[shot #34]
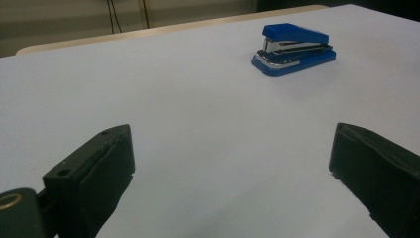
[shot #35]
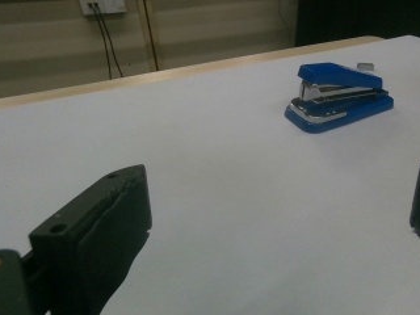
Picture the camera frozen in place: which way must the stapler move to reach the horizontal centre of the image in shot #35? left
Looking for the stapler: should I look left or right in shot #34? right
